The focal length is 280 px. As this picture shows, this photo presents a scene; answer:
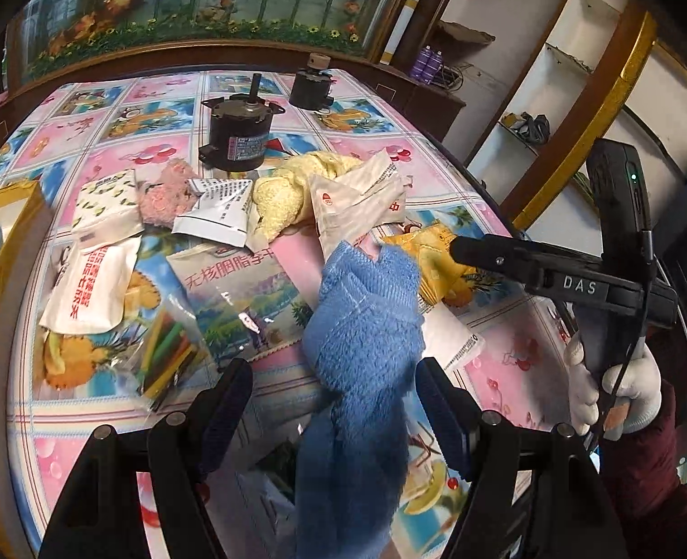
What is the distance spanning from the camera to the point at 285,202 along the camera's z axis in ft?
0.602

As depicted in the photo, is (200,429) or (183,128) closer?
(200,429)

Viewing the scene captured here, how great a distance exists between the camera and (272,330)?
15.6 cm

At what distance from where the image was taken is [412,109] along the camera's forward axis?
4.214ft

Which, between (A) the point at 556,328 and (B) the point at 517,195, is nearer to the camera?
(A) the point at 556,328

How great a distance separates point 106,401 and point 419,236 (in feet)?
0.808

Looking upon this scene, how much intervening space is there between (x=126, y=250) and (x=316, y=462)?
0.175 meters

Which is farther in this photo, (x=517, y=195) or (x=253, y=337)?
(x=517, y=195)

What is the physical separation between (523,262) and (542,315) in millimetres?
182

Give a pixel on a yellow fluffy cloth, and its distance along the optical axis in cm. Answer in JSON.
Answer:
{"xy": [284, 195], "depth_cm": 18.3}

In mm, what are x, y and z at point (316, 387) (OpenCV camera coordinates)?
(-15, 61, 150)

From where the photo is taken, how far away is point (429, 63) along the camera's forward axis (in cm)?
108.8

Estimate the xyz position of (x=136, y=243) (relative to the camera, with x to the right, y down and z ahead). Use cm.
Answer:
(-14.2, -2.6, 15.3)

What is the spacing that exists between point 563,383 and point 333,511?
269 millimetres

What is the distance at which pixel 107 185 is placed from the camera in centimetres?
14.7

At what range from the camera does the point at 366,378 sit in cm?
11.5

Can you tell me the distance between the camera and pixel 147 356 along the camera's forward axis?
113 mm

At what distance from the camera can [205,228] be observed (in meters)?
0.156

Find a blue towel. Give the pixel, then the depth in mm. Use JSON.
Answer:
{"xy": [365, 317], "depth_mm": 121}
